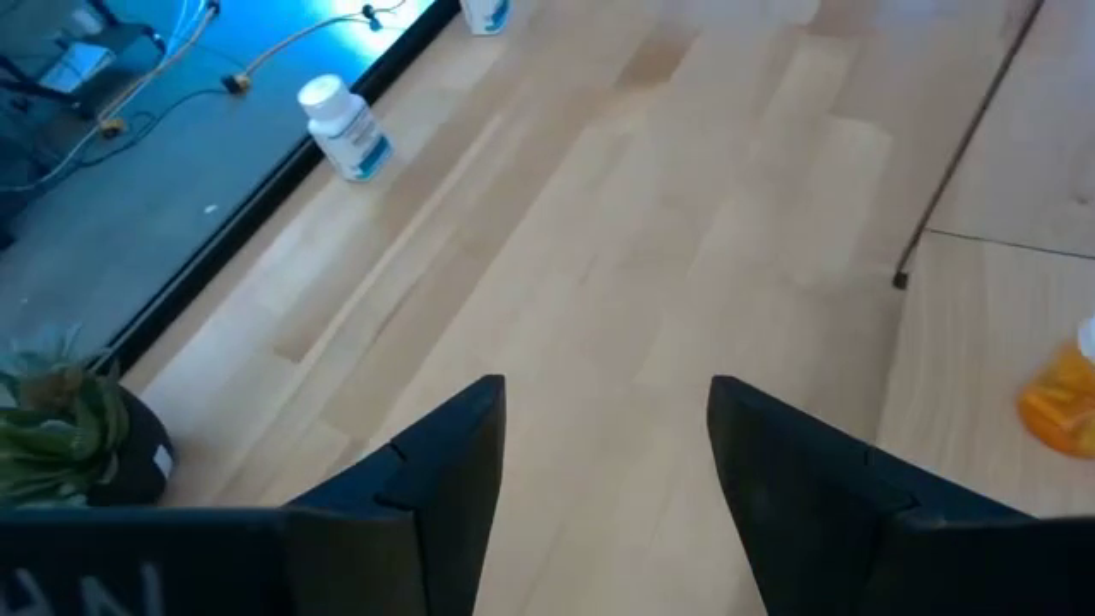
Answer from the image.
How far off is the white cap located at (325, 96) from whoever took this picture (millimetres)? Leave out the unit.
455
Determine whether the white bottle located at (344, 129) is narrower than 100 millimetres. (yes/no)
Yes
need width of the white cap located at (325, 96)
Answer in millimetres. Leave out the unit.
40
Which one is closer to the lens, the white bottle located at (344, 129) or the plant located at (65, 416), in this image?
plant
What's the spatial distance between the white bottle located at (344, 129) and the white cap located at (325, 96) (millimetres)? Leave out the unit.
29
